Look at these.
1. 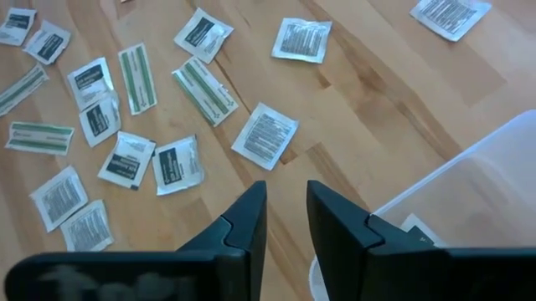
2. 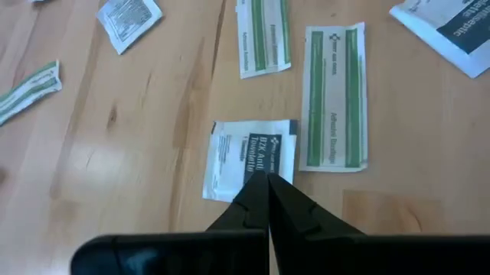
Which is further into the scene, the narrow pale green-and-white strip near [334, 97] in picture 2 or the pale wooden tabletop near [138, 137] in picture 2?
The pale wooden tabletop

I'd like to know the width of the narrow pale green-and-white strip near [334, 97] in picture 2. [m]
0.035 meters

